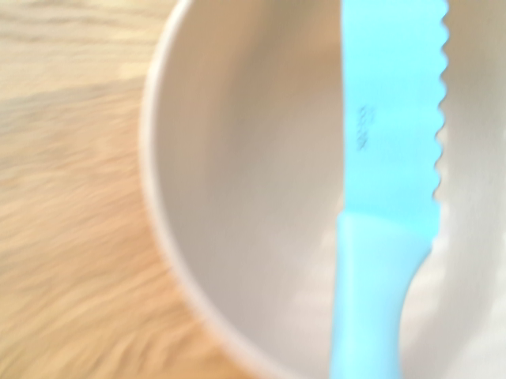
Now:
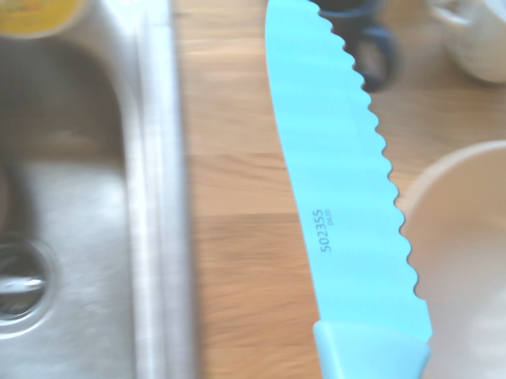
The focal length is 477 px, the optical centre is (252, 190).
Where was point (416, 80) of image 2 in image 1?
out of view
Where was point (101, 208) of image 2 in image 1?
out of view
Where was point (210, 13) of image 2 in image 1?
out of view
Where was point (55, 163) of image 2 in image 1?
out of view
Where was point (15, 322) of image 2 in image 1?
out of view
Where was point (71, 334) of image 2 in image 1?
out of view
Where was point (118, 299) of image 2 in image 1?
out of view
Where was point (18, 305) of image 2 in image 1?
out of view
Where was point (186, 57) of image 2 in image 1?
out of view
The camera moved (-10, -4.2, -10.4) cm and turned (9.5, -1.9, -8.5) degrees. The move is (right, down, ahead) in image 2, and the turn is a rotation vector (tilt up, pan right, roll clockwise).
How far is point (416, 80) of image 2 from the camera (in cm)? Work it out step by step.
In image 1: out of view, so can't triangulate
Depth by eye ≈ 40.8 cm
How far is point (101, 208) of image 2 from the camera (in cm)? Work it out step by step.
In image 1: out of view, so can't triangulate
Depth by eye ≈ 56.3 cm
